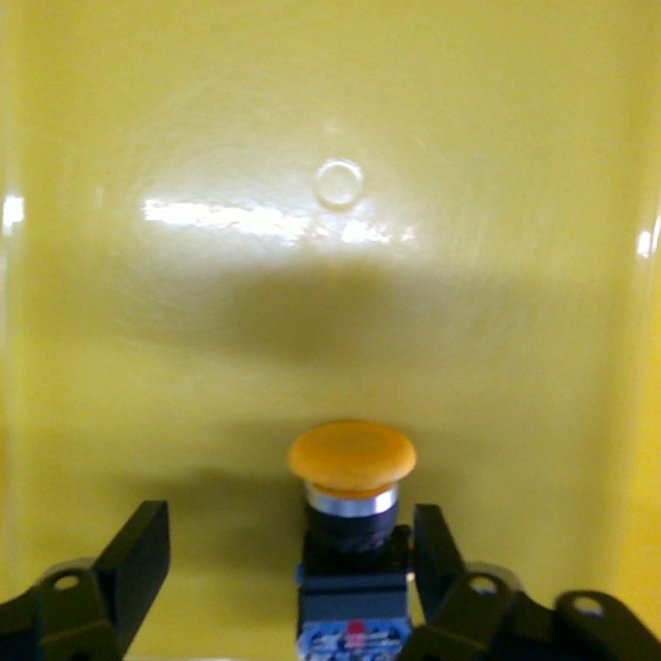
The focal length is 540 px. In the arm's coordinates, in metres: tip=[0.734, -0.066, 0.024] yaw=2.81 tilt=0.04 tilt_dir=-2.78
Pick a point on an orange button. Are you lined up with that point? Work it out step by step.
Orange button: pixel (353, 460)
Going straight down, the gripper lands at: (296, 500)
Gap right in the picture ≈ 0.018 m
Gap up in the picture ≈ 0.022 m
Picture right, in the arm's axes = (cos(yaw), sin(yaw)) = (cos(2.81), sin(2.81)) = (-0.946, 0.326)
Picture up, in the arm's axes = (-sin(yaw), cos(yaw)) = (-0.326, -0.946)
Move = gap right · picture right + gap up · picture up = 0.018 · (-0.946, 0.326) + 0.022 · (-0.326, -0.946) = (-0.024, -0.015) m
New position = tip + move = (0.734, -0.066) + (-0.024, -0.015) = (0.710, -0.081) m
Length of the move = √((-0.024)² + (-0.015)²) = 0.028 m
Lined up (within 0.02 m)? 0.028 ≥ 0.02, so no
